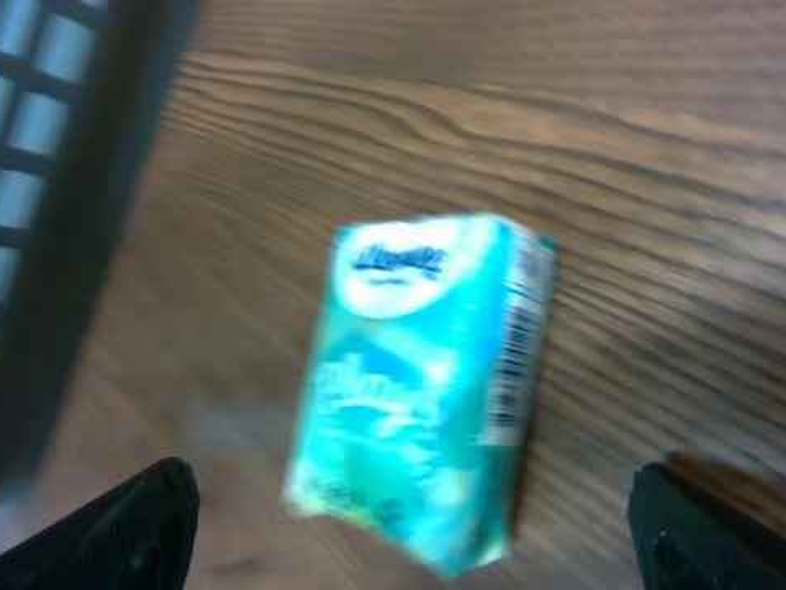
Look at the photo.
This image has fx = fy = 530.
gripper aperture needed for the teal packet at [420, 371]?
For the teal packet at [420, 371], the width is 5.3 cm.
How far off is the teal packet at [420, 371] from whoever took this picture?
Along the camera's viewing axis, the teal packet at [420, 371] is 11.0 cm out.
